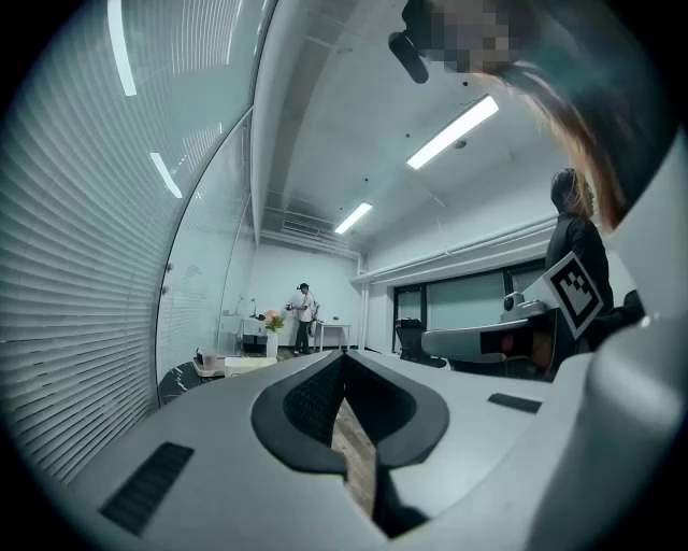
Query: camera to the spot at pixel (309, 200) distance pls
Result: About 3.34 m.
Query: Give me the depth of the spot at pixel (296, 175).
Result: About 2.67 m.
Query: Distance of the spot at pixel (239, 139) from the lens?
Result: About 0.84 m.
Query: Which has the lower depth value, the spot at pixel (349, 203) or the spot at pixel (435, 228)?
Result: The spot at pixel (435, 228).
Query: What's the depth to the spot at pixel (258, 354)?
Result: About 3.09 m.
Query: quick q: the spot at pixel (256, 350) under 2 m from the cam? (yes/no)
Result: No.
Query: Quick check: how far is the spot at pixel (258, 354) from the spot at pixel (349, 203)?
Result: About 3.86 m.
